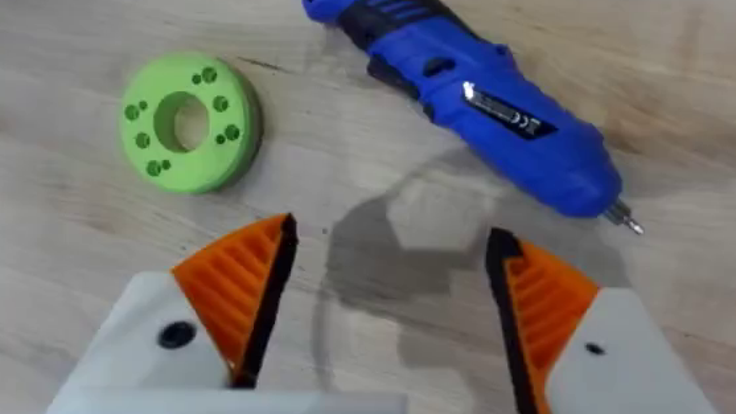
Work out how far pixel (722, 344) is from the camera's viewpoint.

27.0 cm.

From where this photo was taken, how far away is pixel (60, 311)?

34.7 cm.

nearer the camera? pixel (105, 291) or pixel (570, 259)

Pixel (570, 259).

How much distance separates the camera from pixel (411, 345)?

30.2 cm.

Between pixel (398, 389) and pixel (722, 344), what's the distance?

19.0 cm.

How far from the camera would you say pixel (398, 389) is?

30.5 cm.

